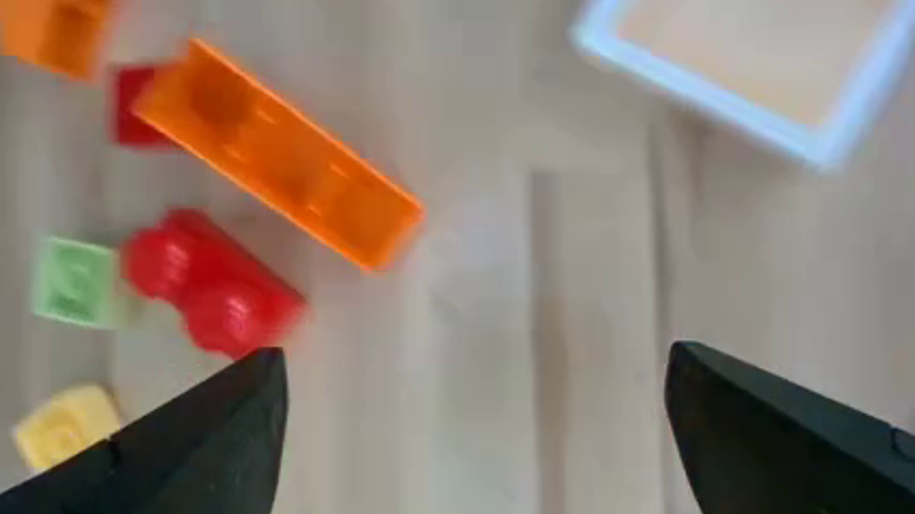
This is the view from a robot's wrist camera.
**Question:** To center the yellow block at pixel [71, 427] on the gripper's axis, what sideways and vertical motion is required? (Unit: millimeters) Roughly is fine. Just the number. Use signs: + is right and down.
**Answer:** -151, +101

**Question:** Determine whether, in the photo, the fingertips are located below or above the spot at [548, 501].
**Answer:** above

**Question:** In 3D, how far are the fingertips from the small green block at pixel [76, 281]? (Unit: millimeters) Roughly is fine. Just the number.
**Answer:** 223

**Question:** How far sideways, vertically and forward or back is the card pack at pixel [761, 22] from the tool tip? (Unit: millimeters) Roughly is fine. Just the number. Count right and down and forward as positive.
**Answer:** +95, -51, +136

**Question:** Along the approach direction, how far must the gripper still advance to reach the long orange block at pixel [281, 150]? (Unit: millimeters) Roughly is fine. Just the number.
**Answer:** 141

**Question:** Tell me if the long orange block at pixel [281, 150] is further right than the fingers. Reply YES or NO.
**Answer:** NO

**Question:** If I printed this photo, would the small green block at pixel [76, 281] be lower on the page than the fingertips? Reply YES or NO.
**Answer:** NO

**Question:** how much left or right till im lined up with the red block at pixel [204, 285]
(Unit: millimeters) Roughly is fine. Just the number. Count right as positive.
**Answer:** -89

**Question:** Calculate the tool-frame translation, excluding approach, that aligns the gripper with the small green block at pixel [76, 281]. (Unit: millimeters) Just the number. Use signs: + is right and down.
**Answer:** -149, +47

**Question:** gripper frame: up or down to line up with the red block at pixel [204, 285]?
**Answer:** down

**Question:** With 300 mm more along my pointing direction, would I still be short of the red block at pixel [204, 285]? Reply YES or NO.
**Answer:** NO

